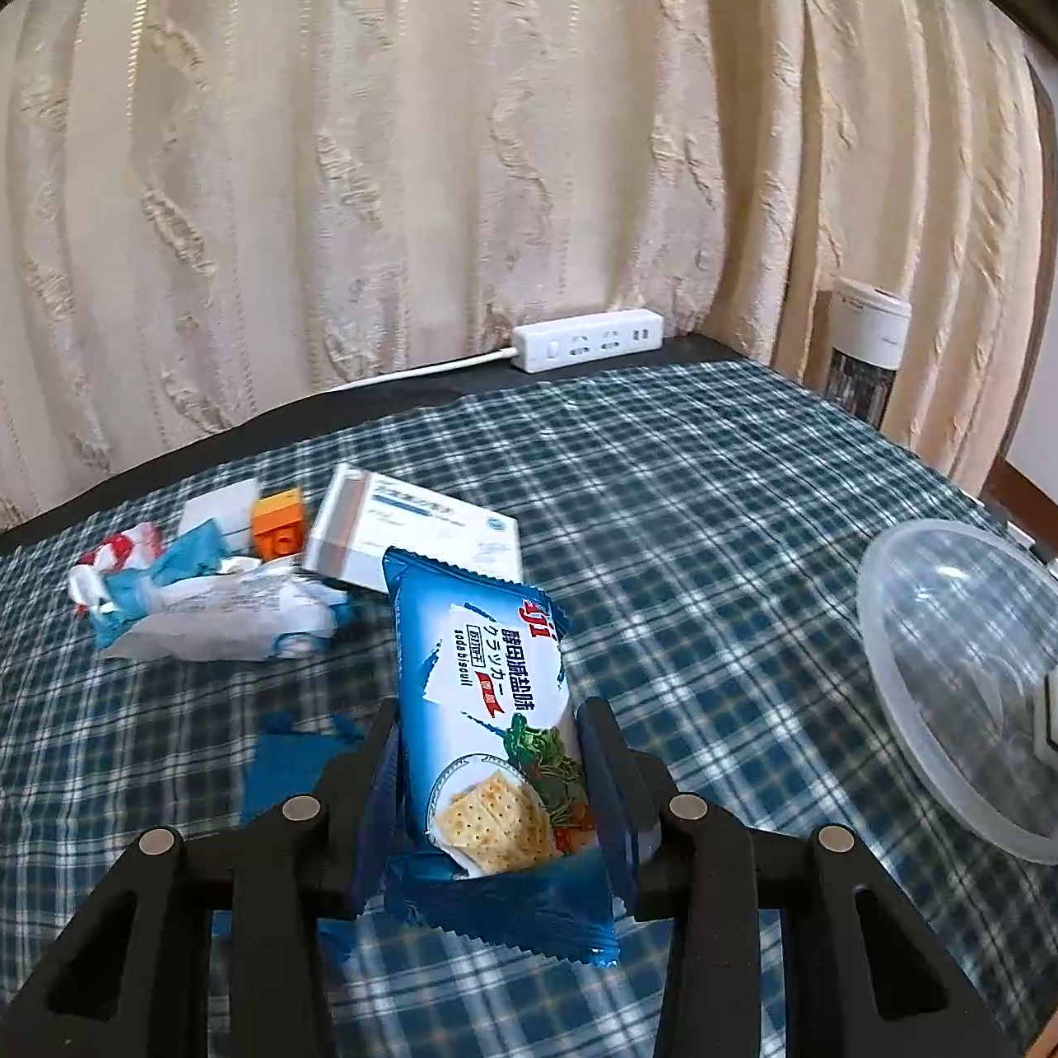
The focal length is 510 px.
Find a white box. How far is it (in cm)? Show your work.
Position in the image: (370, 510)
Opposite edges: (317, 514), (521, 575)
Span in the image = sqrt((521 - 317)^2 + (575 - 514)^2) = 213 px
Physical span ≈ 10.1 cm
Distance = focal length * physical span / span in the image = 510 * 10.1 / 213 = 24.2 cm
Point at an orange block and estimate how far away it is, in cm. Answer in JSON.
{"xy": [278, 518], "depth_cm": 27.7}
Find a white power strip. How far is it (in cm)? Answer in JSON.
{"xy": [552, 343], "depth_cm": 47.6}
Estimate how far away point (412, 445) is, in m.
0.387
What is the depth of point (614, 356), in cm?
51.0
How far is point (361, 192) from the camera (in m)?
0.333
